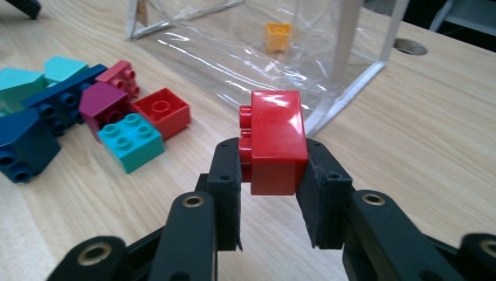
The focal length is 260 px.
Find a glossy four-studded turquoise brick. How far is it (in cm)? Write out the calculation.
Pixel: (130, 137)
Edges: (111, 154), (152, 126)
Size in pixels = √((152 − 111)² + (154 − 126)²) = 50 px
Physical size ≈ 3.1 cm
Distance = focal length × physical size ÷ size in pixels = 260 × 3.1 ÷ 50 = 16.1 cm
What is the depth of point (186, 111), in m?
0.198
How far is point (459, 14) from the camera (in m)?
1.485
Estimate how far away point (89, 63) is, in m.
0.264
